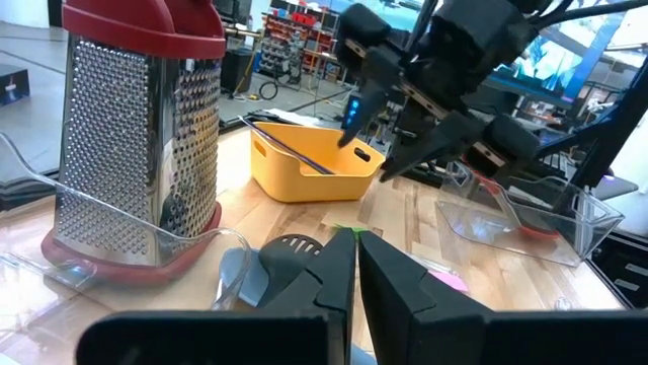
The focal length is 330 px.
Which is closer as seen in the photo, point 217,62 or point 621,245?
point 217,62

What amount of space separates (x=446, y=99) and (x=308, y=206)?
299 millimetres

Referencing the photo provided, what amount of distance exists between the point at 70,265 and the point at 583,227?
681 mm

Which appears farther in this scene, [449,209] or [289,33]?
[289,33]

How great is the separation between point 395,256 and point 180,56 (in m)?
0.228

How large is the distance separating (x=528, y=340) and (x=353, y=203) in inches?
20.31

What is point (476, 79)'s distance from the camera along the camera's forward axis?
252 millimetres

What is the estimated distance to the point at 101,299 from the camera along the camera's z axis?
26.1 cm

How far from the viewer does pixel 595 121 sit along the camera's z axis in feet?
2.078

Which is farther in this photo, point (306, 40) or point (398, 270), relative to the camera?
point (306, 40)

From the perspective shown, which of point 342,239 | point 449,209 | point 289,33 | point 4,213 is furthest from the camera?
point 289,33

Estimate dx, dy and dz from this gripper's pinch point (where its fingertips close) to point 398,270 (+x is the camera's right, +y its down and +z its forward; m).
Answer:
(0.007, 0.001, -0.033)

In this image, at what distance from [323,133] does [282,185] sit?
0.599 ft

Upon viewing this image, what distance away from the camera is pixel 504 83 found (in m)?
1.089

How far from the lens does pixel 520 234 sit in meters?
0.550

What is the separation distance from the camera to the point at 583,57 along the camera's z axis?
1068 mm

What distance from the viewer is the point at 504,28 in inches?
9.28

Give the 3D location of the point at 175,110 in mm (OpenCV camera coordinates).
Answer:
(-117, -59, 253)

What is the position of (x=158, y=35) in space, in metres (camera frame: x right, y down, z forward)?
(-0.115, -0.102, 0.221)

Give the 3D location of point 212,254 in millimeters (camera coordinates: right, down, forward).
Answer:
(-115, 69, 328)

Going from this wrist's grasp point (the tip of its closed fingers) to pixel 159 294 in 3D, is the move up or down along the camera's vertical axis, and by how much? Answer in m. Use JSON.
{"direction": "down", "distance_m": 0.073}

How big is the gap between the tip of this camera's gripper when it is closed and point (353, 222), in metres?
0.394

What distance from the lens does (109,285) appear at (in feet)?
0.892

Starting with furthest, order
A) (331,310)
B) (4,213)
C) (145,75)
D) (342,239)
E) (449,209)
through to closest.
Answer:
(449,209), (4,213), (145,75), (342,239), (331,310)

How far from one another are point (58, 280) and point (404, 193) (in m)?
0.521

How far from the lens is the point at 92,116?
0.238 meters

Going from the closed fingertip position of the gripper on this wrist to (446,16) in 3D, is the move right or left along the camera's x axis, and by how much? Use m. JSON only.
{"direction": "right", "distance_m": 0.078}
